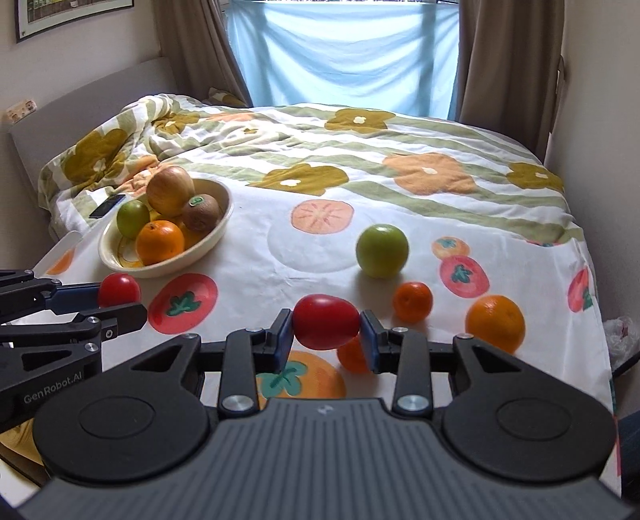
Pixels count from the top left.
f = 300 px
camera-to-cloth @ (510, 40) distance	87.8 cm
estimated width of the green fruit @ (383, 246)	5.2 cm
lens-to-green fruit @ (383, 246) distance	28.0 cm
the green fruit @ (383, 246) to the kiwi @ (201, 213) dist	21.7 cm
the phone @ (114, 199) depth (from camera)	82.8 cm
